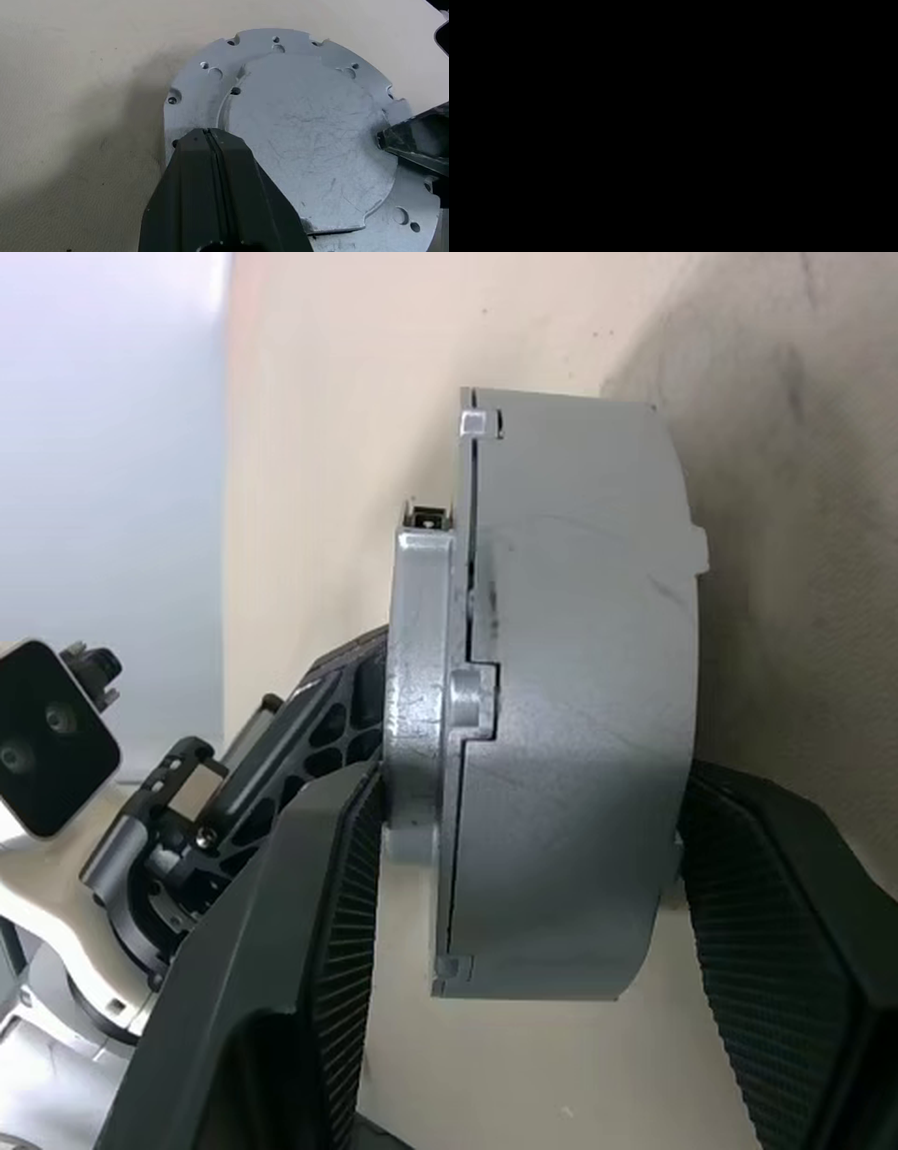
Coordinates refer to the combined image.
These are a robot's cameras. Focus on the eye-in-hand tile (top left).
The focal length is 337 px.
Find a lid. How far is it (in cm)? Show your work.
Pixel: (305, 136)
Endpoints: (196, 55), (429, 245)
Size in pixels = √((429 − 196)² + (245 − 55)²) = 301 px
Real size ≈ 9.8 cm
Depth = focal length × real size ÷ size in pixels = 337 × 9.8 ÷ 301 = 11.0 cm
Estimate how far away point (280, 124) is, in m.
0.11
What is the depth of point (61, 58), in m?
0.14
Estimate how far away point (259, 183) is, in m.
0.07
